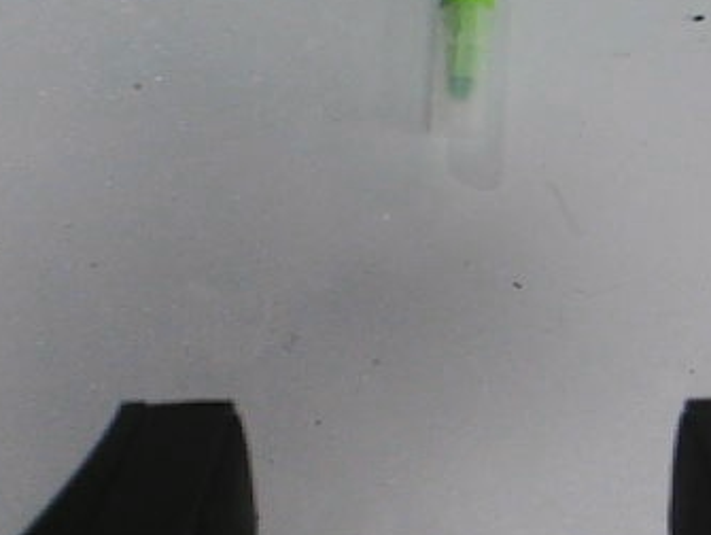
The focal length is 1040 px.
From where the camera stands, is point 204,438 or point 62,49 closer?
point 204,438

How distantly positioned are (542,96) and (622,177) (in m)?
0.032

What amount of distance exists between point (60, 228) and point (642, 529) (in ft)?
0.583

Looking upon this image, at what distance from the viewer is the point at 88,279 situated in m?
0.295

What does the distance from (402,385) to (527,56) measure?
3.93 inches

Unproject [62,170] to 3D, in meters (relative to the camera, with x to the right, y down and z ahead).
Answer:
(-0.081, -0.027, 0.299)

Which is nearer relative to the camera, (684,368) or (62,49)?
(684,368)

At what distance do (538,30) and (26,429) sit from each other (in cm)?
17.8

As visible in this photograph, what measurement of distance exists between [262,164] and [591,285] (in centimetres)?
9.8

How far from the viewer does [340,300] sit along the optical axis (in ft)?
0.952

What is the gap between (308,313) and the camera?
29.0 centimetres

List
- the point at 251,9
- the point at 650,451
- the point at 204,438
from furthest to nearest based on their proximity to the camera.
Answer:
the point at 251,9 > the point at 650,451 > the point at 204,438

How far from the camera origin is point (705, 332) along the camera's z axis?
283 mm

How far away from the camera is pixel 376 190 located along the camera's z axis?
0.962 ft

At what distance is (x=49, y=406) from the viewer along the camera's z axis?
29.2cm

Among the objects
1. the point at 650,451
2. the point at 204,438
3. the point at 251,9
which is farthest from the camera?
the point at 251,9

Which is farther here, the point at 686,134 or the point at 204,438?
the point at 686,134

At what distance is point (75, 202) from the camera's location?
298 millimetres

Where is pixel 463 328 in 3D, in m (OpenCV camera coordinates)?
(0.030, 0.017, 0.288)

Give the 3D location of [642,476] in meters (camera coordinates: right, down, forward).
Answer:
(0.077, 0.056, 0.280)

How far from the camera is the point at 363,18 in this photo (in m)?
0.299

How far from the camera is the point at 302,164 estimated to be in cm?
29.5

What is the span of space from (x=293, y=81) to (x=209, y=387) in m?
0.088
